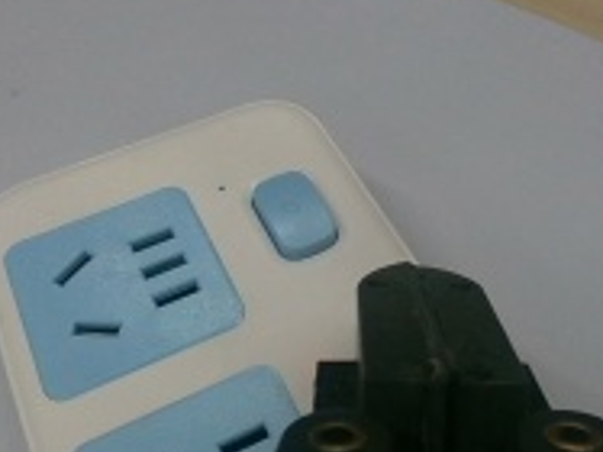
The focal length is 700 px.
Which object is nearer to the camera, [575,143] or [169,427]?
[169,427]

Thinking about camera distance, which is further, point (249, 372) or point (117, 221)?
point (117, 221)

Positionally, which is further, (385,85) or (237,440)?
(385,85)

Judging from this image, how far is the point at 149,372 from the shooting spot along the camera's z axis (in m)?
0.112

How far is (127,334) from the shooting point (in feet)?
0.381

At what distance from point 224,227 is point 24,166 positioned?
0.077m

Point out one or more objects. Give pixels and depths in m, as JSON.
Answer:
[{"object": "small blue rocker switch", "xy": [295, 211], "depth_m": 0.128}]

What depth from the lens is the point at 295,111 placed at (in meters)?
0.147

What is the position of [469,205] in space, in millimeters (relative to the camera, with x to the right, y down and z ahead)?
(41, -5, 168)

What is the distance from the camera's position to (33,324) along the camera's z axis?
11.8 cm

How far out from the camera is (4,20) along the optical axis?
0.712ft

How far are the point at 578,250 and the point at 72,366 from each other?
4.39 inches

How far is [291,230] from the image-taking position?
4.92 inches

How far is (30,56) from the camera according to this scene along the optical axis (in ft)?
0.677

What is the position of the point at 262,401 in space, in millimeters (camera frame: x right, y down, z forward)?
(-6, 27, 107)

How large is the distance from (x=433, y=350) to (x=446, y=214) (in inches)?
3.51

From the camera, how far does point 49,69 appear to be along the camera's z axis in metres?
0.203

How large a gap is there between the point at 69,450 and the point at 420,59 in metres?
0.142
